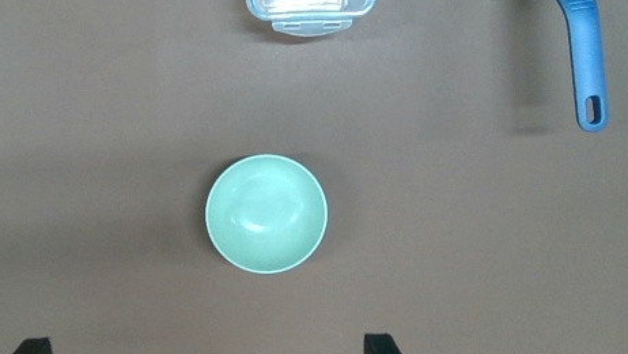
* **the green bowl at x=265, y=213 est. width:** 5.5 inches
